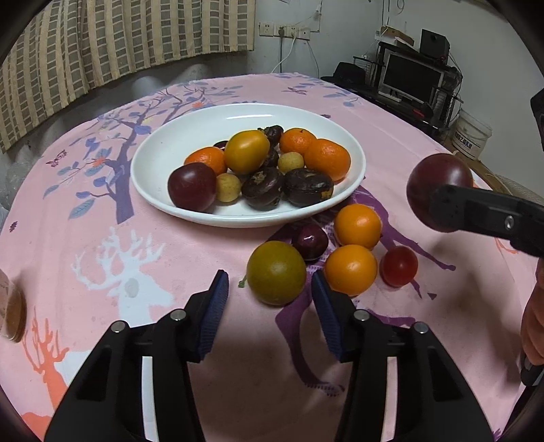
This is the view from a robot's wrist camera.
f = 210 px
(1) When painting this scene from back to front, would the red tomato at column 398, row 265 be painted after the large dark purple plum at column 438, row 183?
Solution: no
(2) If motion from the large dark purple plum at column 438, row 183's position to the green-yellow fruit at column 276, row 272's position continued one more equal step, would it end up to the left or right of the green-yellow fruit at column 276, row 272?
Solution: left
(3) From the camera, which is not to the right of the other, the green-yellow fruit at column 276, row 272 or the red tomato at column 398, row 265?
Solution: the green-yellow fruit
(4) If the red tomato at column 398, row 265 slid sideways at a constant speed, which way, left or right, would get it out of the photo later?
Solution: left
(5) False or true: from the camera, it is false that the large dark purple plum at column 438, row 183 is left of the small dark plum at column 310, row 241?
Solution: true
(6) If you index the photo as a matrix with rows counted from the top, does the red tomato at column 398, row 265 sit in an earlier row than the large dark purple plum at column 438, row 183?
Solution: no
